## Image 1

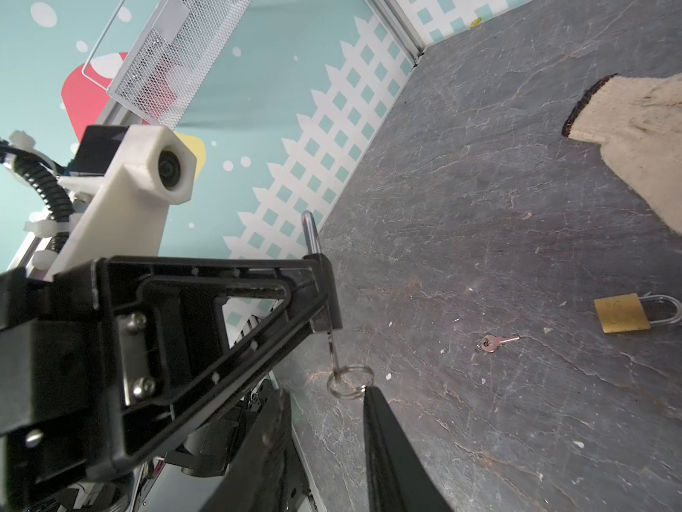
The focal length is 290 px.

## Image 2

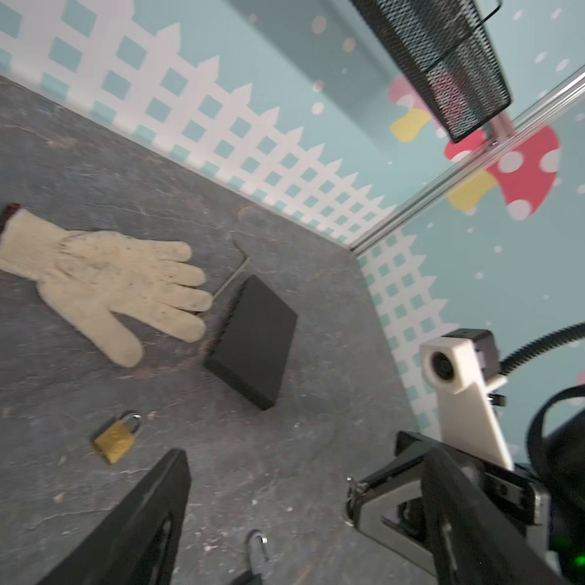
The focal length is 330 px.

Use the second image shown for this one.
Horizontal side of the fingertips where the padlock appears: left
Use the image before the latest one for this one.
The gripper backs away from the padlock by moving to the left.
